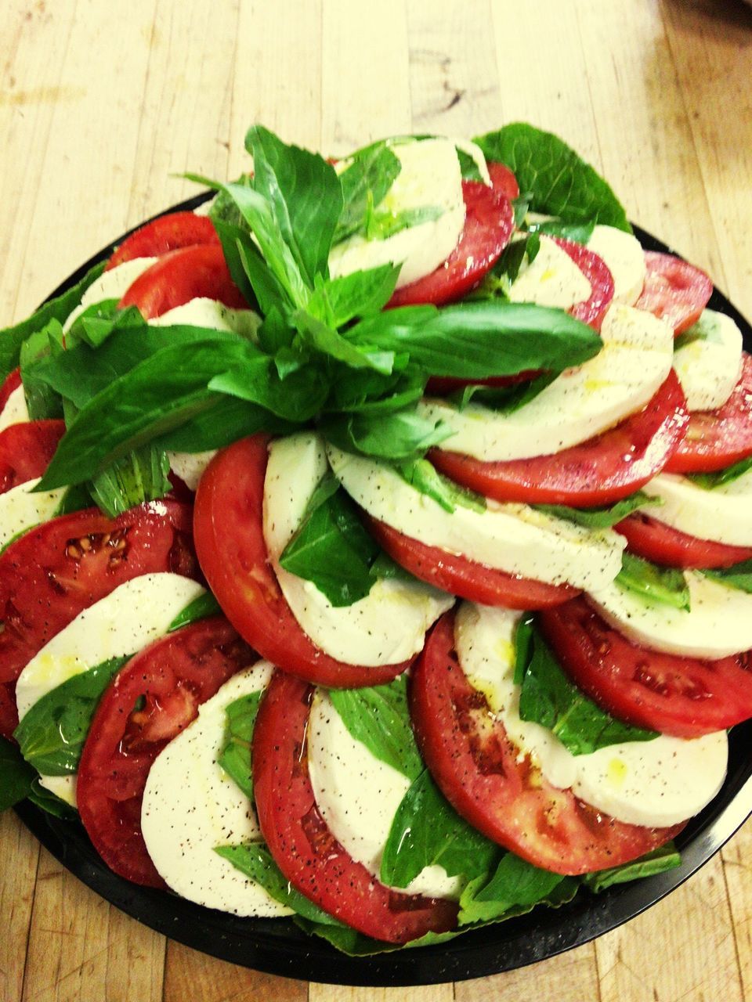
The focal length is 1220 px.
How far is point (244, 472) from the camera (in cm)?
30.7
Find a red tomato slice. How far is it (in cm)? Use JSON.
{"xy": [508, 776], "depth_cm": 31.6}
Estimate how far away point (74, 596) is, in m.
0.315
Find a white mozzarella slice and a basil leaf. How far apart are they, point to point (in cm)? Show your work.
White mozzarella slice: at (483, 529), depth ≈ 29.1 cm
Basil leaf: at (554, 174), depth ≈ 39.7 cm
Difference across the image ≈ 11.7 cm
Depth difference = 39.7 - 29.1 = 10.6 cm
Total distance = √(difference across the image² + depth difference²) = √(11.7² + 10.6²) = 15.8 cm
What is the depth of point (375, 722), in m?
0.315
